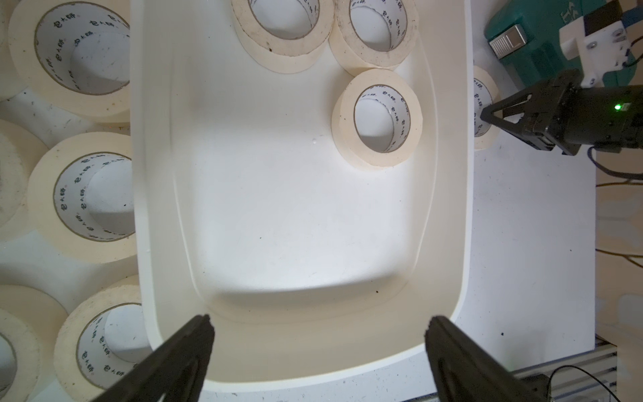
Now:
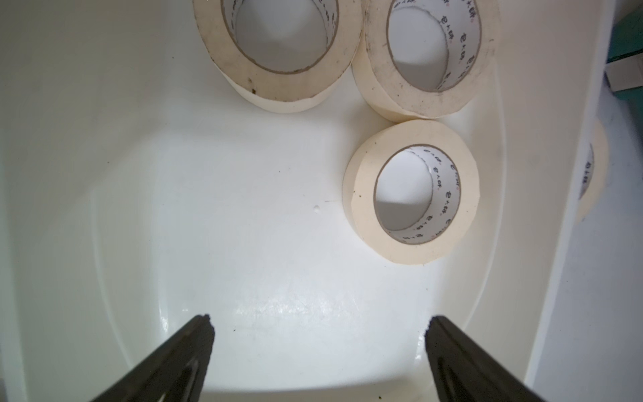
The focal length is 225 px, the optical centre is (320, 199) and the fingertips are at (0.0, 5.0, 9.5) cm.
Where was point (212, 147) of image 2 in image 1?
[238, 98]
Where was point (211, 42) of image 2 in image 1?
[242, 20]
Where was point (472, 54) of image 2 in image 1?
[403, 29]
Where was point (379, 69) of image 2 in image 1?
[347, 37]
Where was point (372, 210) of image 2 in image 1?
[354, 129]
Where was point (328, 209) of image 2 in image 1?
[323, 141]
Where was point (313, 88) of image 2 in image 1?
[308, 48]
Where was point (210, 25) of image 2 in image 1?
[241, 10]
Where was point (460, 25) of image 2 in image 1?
[394, 14]
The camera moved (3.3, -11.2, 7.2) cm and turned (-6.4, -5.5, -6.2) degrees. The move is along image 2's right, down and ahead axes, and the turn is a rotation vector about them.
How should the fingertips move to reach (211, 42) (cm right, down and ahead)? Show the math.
Same point in image 1: (242, 20)
Lens distortion: small
Corrected for the turn = (242, 20) rotated by (6.4, 5.5, 6.2) degrees = (281, -27)
Shift in x = 281 - 211 = 70 px
Pixels from centre = 281 - 320 = -39 px
Depth = (focal length * move right - pixels from centre * move ahead) / shift = (225 * 3.3 - (-39) * 7.2) / 70 = (742.5 - (-280.8)) / 70 = 1023.3 / 70 = 14.6 cm
Right of the camera ≈ -7.1 cm
Down from the camera ≈ -9.6 cm
From the fingertips = (right, down, depth) - fingertips = (-7.1, -9.6, 14.6) - (0.0, 5.0, 9.5) = (-7.1, -14.6, 5.1) cm
If I closed now, would that point be between the fingertips? no
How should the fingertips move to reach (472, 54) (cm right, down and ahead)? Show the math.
Same point in image 1: (403, 29)
Lens distortion: small, but non-square pixels can throw off triangulation
Depth ≈ 18.7 cm
Right of the camera ≈ 12.6 cm
Down from the camera ≈ -11.3 cm
From the fingertips = (right, down, depth) - fingertips = (12.6, -11.3, 18.7) - (0.0, 5.0, 9.5) = (12.6, -16.3, 9.2) cm
If I closed now, would that point be between the fingertips? no
